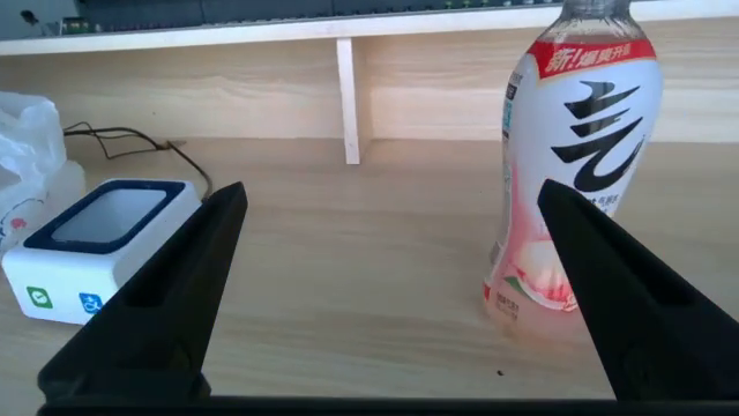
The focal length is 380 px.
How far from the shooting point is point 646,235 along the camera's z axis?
330mm

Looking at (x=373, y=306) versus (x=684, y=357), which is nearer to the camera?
(x=684, y=357)

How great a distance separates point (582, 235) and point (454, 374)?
0.506ft

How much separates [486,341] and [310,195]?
0.248 metres

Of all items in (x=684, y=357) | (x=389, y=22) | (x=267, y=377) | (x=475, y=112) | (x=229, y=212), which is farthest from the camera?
(x=475, y=112)

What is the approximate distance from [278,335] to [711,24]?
0.546 metres

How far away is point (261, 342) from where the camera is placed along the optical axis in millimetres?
250

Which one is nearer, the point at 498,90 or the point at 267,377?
the point at 267,377

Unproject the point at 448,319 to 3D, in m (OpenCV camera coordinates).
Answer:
(0.055, 0.075, 0.259)

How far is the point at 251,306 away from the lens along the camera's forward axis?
0.913 ft

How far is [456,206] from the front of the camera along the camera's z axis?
1.255 ft

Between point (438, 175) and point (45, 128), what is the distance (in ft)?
1.474

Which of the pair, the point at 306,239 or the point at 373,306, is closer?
the point at 373,306

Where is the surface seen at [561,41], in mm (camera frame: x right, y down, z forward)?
(79, -70, 154)

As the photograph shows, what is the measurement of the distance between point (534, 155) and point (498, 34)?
350 mm

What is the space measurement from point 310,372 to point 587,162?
0.188 m

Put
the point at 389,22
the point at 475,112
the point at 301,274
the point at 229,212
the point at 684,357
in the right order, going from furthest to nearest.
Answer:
the point at 475,112, the point at 389,22, the point at 301,274, the point at 229,212, the point at 684,357

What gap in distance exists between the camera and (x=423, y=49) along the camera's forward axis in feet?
1.570

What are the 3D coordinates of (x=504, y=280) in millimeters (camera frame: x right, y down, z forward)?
(79, 41, 220)

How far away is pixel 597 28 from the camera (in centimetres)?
14.8

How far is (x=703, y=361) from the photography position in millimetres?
63

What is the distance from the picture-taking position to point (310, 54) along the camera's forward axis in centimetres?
51.5

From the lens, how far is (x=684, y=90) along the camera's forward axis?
452 mm
